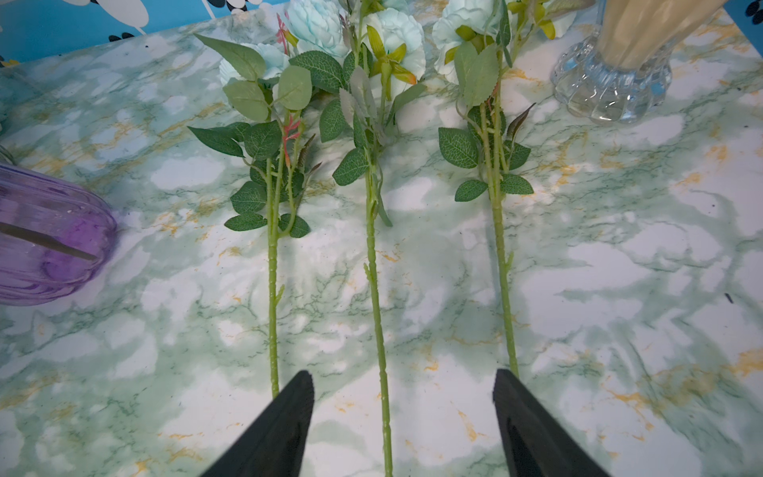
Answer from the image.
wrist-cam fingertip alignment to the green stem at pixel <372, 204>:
2.0 centimetres left, 1.5 centimetres up.
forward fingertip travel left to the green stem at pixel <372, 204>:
13.0 centimetres.
